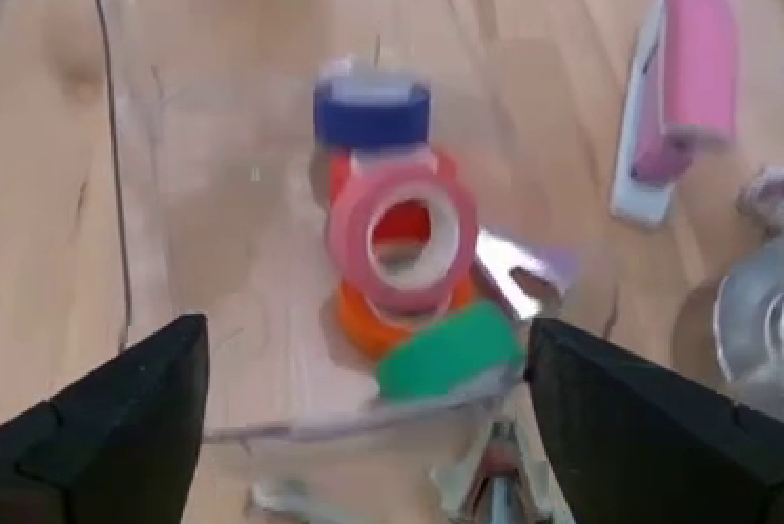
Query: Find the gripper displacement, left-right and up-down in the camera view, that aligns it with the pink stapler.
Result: 18 cm to the right and 1 cm up.
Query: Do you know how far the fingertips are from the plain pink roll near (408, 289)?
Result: 19 cm.
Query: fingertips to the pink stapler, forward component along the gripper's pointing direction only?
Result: 25 cm.
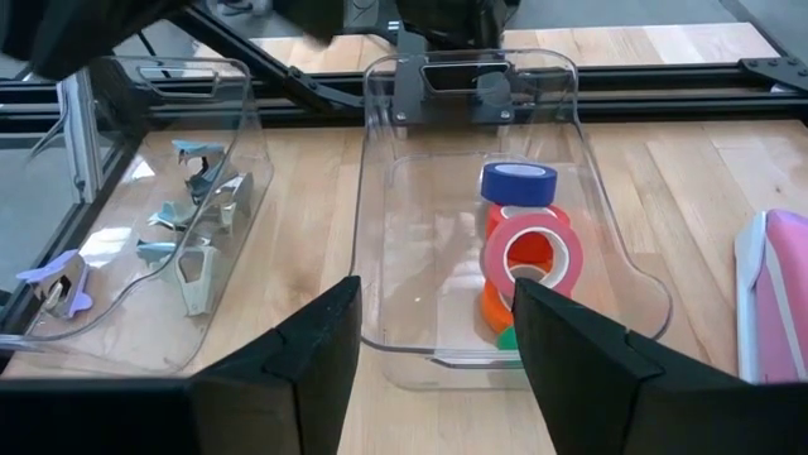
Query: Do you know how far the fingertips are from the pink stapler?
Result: 31 cm.
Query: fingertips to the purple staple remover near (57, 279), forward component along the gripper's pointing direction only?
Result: 19 cm.
